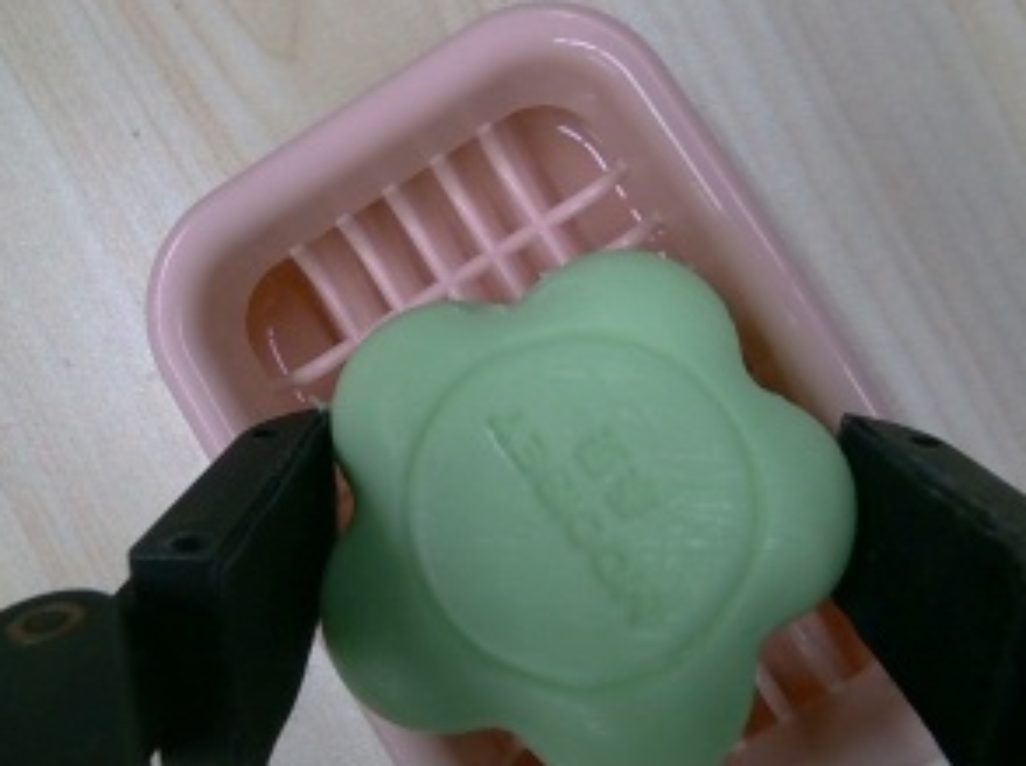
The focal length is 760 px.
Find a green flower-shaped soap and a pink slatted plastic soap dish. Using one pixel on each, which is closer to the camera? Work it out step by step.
Green flower-shaped soap: pixel (562, 617), depth ≈ 7.3 cm
Pink slatted plastic soap dish: pixel (527, 155), depth ≈ 12.2 cm
Depths: 7.3 < 12.2
Answer: green flower-shaped soap
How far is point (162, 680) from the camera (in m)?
0.07
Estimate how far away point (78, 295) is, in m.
0.14
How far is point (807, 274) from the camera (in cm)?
13.7
